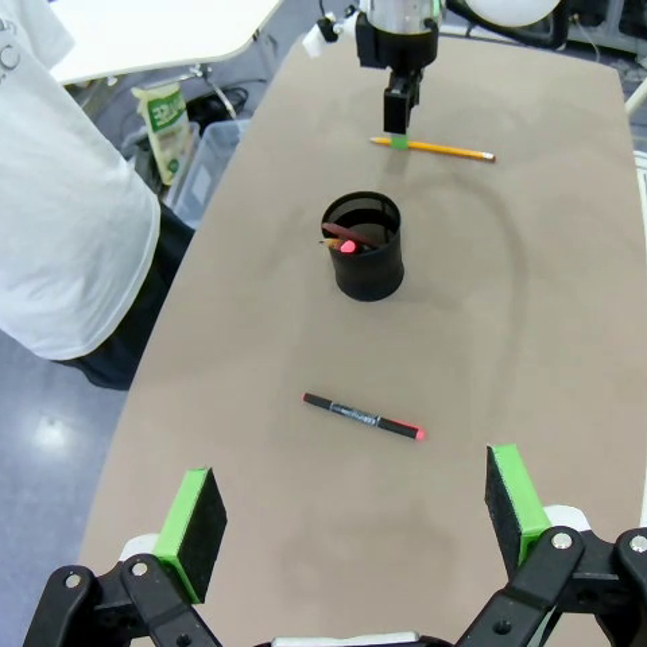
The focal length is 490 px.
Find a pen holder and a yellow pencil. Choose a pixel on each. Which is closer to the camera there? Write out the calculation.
Pen holder: pixel (368, 275), depth ≈ 52.2 cm
Yellow pencil: pixel (414, 147), depth ≈ 65.8 cm
Compare the depths: 52.2 < 65.8
Answer: pen holder
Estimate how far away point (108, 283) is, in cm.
71.0
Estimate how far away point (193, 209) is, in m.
1.79
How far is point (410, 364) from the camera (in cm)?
53.2
